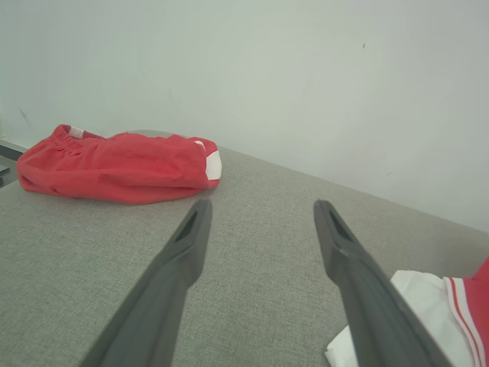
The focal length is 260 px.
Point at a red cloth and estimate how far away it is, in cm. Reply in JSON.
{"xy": [133, 168], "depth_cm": 26.9}
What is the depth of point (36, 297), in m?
0.188
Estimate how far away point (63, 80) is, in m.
0.688
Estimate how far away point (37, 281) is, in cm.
19.8
